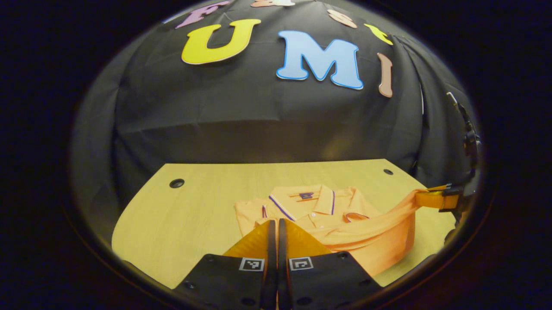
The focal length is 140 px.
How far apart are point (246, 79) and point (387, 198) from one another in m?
0.64

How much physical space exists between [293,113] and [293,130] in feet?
0.23

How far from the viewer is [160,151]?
46.4 cm

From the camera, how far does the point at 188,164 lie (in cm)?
48.2

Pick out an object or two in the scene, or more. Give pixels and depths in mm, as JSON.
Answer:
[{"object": "wooden table", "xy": [194, 211], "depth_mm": 270}, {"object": "orange polo shirt", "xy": [319, 211], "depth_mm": 288}]

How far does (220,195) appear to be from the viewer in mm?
340

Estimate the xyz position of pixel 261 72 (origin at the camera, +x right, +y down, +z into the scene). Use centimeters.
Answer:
(-4.4, -31.7, 36.1)

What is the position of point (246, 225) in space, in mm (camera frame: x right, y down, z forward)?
(-61, 158, 250)

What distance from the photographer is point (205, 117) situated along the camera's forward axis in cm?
43.1

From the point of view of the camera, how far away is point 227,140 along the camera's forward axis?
0.48 metres

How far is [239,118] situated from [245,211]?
338 mm

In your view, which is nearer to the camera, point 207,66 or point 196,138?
point 207,66

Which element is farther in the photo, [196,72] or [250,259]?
[196,72]

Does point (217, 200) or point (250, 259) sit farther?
point (217, 200)

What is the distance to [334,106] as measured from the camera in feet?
1.45

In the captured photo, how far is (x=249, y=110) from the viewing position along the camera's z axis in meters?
0.43

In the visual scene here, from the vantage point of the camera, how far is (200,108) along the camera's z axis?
1.352ft

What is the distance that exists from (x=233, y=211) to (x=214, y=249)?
0.388ft
